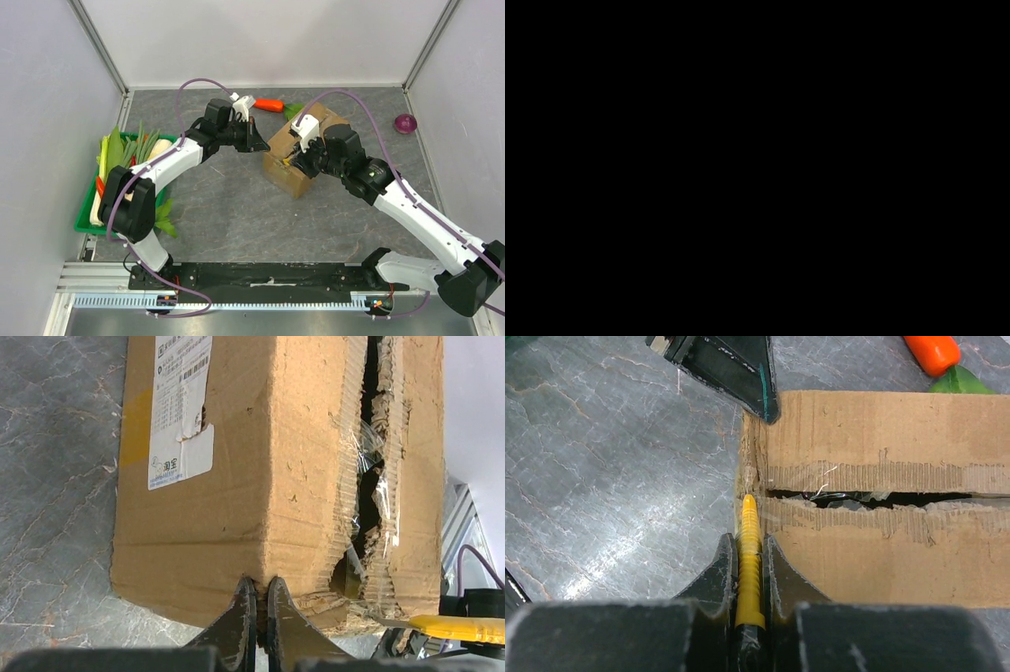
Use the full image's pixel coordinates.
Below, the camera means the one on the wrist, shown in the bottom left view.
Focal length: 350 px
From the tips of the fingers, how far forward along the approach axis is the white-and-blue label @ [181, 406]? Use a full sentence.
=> Along the gripper's pointing direction, the white-and-blue label @ [181, 406] lies ahead of the fingertips by 9 cm.
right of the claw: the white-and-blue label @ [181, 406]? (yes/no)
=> No.
